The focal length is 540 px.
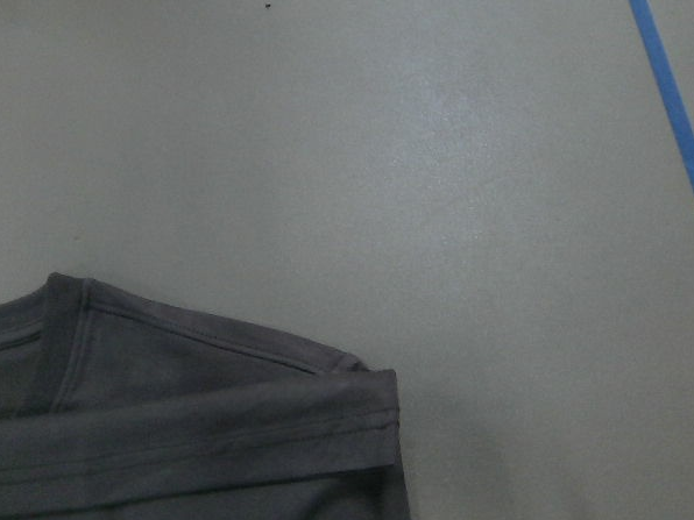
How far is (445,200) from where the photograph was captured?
282 millimetres

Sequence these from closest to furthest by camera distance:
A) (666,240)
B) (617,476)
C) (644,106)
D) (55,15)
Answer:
(617,476), (666,240), (644,106), (55,15)

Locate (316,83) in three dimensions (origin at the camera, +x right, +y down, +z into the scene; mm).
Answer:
(-18, -102, 310)

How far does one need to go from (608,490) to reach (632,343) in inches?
2.65

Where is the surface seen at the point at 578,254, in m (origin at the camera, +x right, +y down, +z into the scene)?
(0.115, -0.003, 0.269)

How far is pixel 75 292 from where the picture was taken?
10.95 inches

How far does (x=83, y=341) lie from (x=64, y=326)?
13mm

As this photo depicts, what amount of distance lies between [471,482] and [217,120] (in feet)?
0.754

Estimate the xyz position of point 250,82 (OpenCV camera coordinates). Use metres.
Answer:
(-0.056, -0.104, 0.313)

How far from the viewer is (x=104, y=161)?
302mm

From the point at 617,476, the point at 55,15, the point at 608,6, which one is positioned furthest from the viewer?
the point at 55,15

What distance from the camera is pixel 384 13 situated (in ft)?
1.059

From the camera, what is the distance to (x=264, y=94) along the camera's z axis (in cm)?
31.0

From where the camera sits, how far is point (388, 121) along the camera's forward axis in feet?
0.981

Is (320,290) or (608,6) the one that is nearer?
(320,290)

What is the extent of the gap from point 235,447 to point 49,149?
19.9 centimetres

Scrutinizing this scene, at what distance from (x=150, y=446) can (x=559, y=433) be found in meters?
0.188

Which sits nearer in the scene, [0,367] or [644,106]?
[0,367]

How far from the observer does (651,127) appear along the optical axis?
0.946ft

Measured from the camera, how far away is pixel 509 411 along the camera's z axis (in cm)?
24.7

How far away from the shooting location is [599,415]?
24.4cm

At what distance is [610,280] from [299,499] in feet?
0.590

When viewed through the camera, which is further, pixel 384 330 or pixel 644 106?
pixel 644 106
